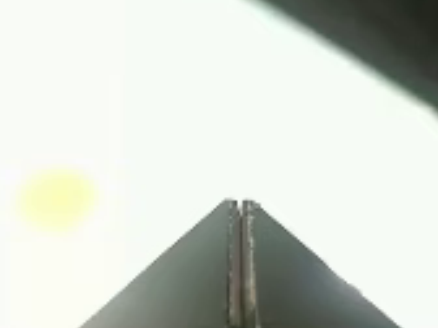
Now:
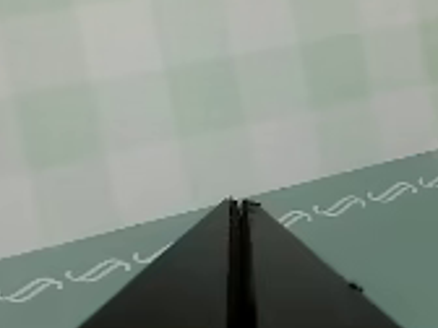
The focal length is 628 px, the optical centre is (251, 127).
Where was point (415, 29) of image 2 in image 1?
out of view
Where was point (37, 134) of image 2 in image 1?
out of view
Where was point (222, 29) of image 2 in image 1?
out of view
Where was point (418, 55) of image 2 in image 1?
out of view
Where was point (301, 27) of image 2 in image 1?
out of view
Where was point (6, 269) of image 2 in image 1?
out of view
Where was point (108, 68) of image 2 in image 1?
out of view
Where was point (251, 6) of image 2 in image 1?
out of view
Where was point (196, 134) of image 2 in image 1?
out of view
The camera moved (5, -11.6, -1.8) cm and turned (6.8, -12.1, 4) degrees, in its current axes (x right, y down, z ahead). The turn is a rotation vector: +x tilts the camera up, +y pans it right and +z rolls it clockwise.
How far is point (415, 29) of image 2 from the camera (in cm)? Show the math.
Match in image 1: out of view, so can't triangulate
Estimated depth ~ 37.9 cm
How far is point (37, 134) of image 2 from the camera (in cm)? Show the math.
Match in image 1: out of view, so can't triangulate
Estimated depth ~ 31.9 cm
